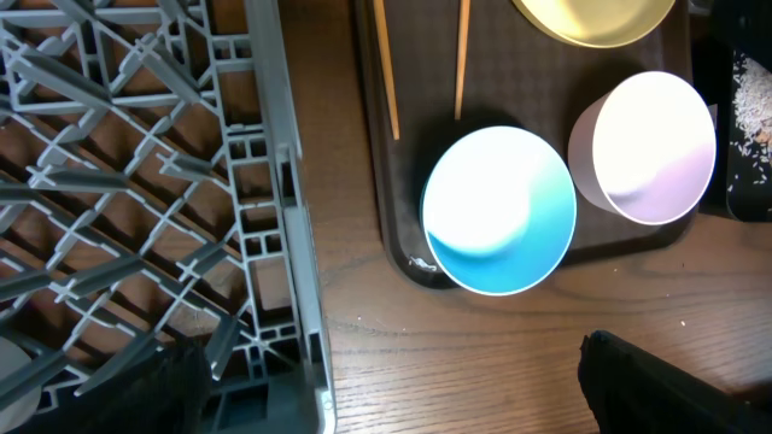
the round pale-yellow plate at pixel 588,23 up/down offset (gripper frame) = 8cm up
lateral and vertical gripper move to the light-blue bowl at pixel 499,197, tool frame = 9cm right / 5cm down
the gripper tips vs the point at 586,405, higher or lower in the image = higher
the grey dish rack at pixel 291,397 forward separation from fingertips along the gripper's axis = 10cm
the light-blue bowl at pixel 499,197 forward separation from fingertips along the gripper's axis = 22cm
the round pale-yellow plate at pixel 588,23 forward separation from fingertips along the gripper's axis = 30cm
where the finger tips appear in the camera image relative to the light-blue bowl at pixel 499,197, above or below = below
